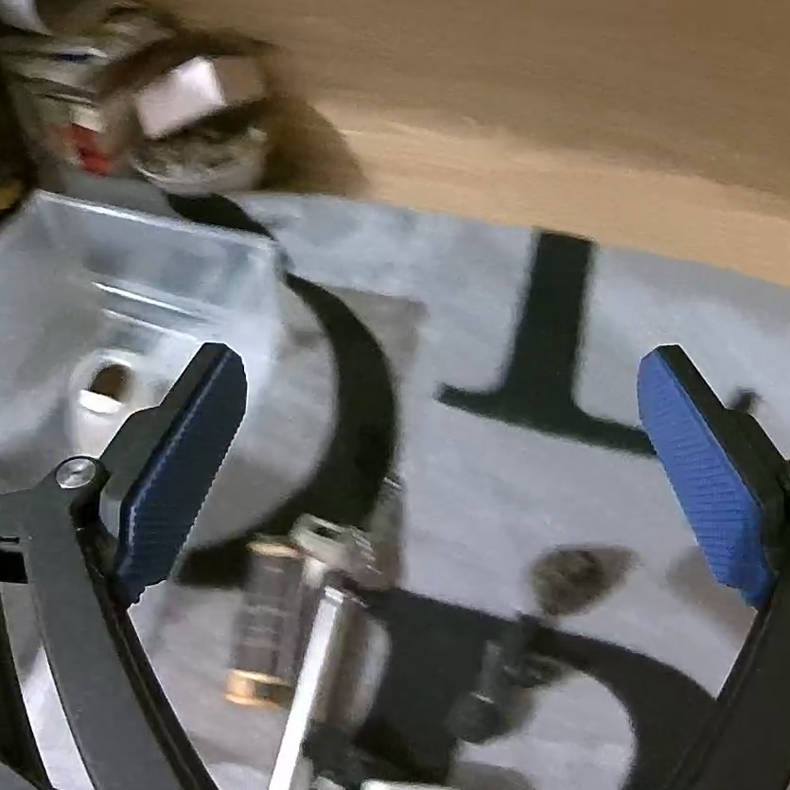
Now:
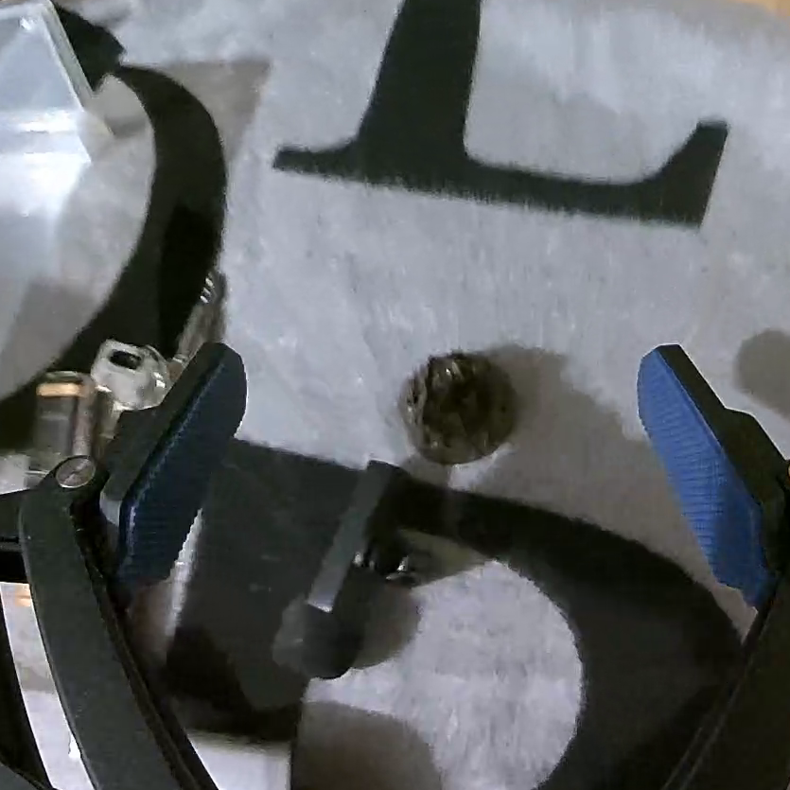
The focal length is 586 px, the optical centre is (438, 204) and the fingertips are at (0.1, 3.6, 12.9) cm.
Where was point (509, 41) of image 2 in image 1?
[610, 310]
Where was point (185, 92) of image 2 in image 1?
[354, 317]
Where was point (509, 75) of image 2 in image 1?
[610, 342]
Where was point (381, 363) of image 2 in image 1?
[519, 550]
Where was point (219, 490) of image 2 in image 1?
[402, 627]
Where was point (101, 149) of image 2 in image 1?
[283, 352]
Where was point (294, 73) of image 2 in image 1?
[446, 319]
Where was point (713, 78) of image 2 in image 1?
[758, 357]
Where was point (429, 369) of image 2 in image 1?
[550, 555]
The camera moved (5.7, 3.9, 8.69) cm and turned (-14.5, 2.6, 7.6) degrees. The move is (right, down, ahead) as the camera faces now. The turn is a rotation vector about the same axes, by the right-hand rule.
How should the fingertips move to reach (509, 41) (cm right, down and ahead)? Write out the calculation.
Same point in image 1: (610, 310)
Lens distortion: too large to triangulate
Depth by eye ≈ 25.3 cm
Right of the camera ≈ 3.2 cm
Down from the camera ≈ -7.3 cm
From the fingertips = (right, down, depth) - fingertips = (3.2, -7.3, 25.3) - (0.1, 3.6, 12.9) = (3.1, -10.9, 12.4) cm
Is that point where the fingertips would close? no
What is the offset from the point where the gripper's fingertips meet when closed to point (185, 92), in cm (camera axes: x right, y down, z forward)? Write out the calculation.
Same point in image 1: (354, 317)
Lens distortion: too large to triangulate
Depth by eye ≈ 25.0 cm
Right of the camera ≈ -11.7 cm
Down from the camera ≈ -5.2 cm
From the fingertips = (right, down, depth) - fingertips = (-11.7, -5.2, 25.0) - (0.1, 3.6, 12.9) = (-11.8, -8.8, 12.1) cm
Is that point where the fingertips would close? no
